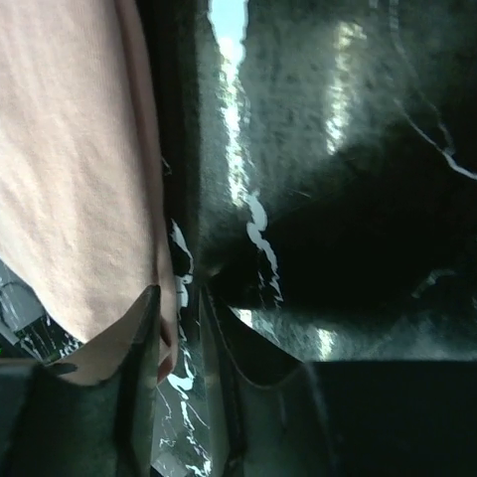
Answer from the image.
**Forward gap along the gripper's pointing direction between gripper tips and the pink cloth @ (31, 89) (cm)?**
Approx. 3.0 cm.

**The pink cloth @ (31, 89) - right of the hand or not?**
Nope.

